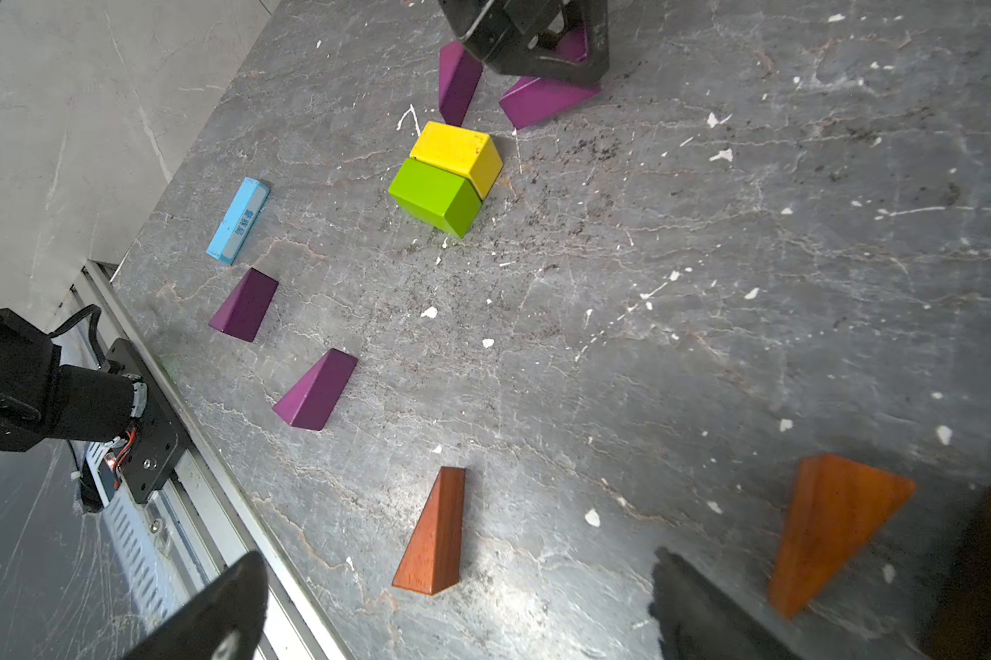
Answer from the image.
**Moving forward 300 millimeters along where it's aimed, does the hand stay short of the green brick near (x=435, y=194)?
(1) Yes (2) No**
(2) No

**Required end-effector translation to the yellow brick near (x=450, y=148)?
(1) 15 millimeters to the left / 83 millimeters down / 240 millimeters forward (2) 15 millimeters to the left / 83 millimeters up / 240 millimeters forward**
(2) 15 millimeters to the left / 83 millimeters up / 240 millimeters forward

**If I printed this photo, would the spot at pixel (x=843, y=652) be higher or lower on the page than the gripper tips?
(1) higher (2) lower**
(2) lower

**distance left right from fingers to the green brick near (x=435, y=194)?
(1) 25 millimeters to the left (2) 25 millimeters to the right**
(1) 25 millimeters to the left

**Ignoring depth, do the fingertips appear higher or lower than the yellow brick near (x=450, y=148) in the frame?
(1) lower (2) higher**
(1) lower

